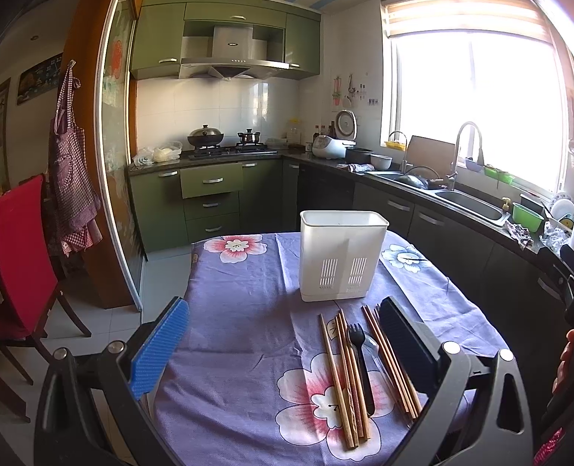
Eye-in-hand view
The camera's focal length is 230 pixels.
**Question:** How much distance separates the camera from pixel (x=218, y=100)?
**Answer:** About 76.1 inches.

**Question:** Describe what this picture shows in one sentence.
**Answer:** A kitchen with green and dark cabinets and a table covered in a purple floral cloth, where a white slotted container stands near several long, thin utensils, with a robot gripper's dark fingers at the bottom edge.

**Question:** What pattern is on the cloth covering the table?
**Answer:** Large pink and white flowers

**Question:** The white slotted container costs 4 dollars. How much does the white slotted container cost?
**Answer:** 4 dollars

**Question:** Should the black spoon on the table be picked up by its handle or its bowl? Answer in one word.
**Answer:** Handle

